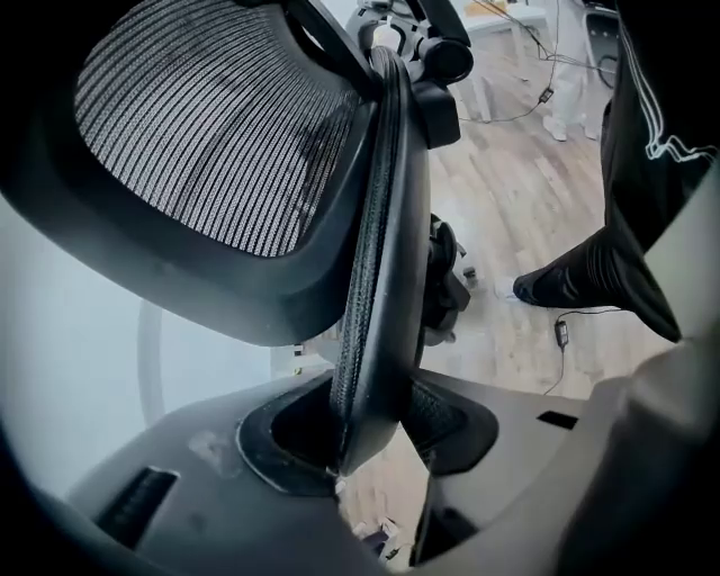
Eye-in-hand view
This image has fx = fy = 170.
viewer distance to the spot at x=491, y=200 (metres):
0.83
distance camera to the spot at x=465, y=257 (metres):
0.91
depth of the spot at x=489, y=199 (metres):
0.84
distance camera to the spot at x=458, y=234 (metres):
0.95
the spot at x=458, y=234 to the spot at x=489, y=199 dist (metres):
0.31
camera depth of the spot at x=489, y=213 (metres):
0.84
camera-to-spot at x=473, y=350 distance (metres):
0.80
